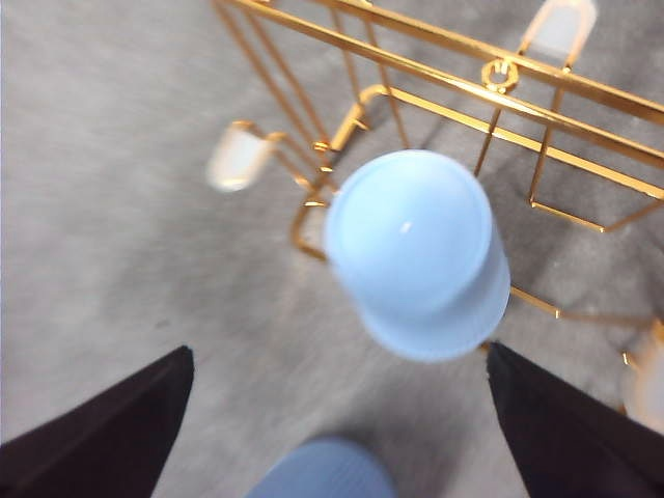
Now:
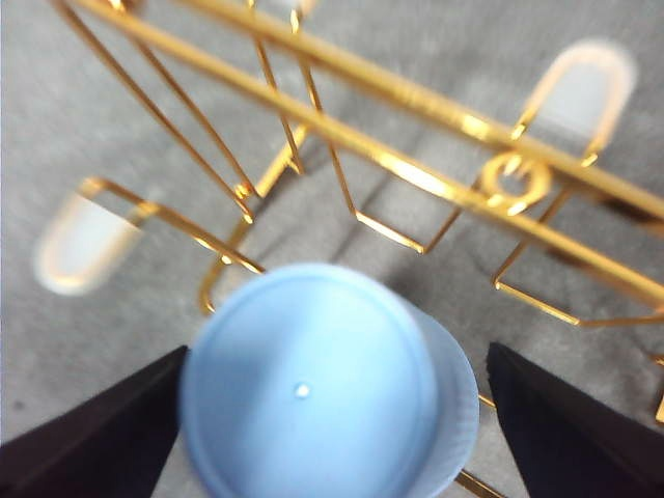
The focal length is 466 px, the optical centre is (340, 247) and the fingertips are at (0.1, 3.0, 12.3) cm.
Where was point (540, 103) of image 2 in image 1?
[532, 36]
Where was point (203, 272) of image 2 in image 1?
[293, 214]
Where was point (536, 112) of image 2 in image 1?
[529, 43]
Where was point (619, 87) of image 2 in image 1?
[586, 19]
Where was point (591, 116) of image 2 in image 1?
[566, 40]
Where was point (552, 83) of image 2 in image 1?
[540, 22]
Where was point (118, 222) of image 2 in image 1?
[260, 144]
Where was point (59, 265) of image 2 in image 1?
[228, 172]
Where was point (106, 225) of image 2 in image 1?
[252, 148]
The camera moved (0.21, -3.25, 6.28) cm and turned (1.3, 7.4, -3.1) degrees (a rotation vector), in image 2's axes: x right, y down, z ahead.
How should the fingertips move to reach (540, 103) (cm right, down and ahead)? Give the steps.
Match in image 1: (532, 36)
Lens distortion: small
Corrected for the turn = (532, 36) rotated by (-1.3, -7.4, 3.1) degrees = (473, 66)
Parallax in x = 473 - 540 = -67 px
Pixels from centre = 473 - 340 = 133 px
Depth = (focal length * move right - pixels from centre * move ahead) / parallax = (466 * 0.21 - 133 * 6.28) / (-67) = (97.86 - 835.24) / (-67) = -737.38 / (-67) = 11.0 cm
Right of the camera = (x - centre x) * depth / focal length = (540 - 340) * 11.0 / 466 = 4.7 cm
Down from the camera = (y - centre y) * depth / focal length = (103 - 247) * 11.0 / 466 = -3.4 cm
From the fingertips = (right, down, depth) - fingertips = (4.7, -3.4, 11.0) - (0.1, 3.0, 12.3) = (4.6, -6.4, -1.3) cm
Between the fingers? no
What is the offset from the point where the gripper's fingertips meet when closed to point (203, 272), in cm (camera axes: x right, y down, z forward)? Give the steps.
Match in image 1: (293, 214)
Lens distortion: small
Corrected for the turn = (293, 214) rotated by (-1.3, -7.4, 3.1) degrees = (233, 220)
Parallax in y = 220 - 272 = -52 px
Pixels from centre = 220 - 247 = -27 px
Depth = (focal length * move down - pixels from centre * move ahead) / parallax = (466 * (-3.25) - (-27) * 6.28) / (-52) = (-1514.5 - (-169.56)) / (-52) = -1344.94 / (-52) = 25.9 cm
Right of the camera = (x - centre x) * depth / focal length = (203 - 340) * 25.9 / 466 = -7.6 cm
Down from the camera = (y - centre y) * depth / focal length = (272 - 247) * 25.9 / 466 = 1.4 cm
From the fingertips = (right, down, depth) - fingertips = (-7.6, 1.4, 25.9) - (0.1, 3.0, 12.3) = (-7.7, -1.6, 13.6) cm
Between the fingers? no
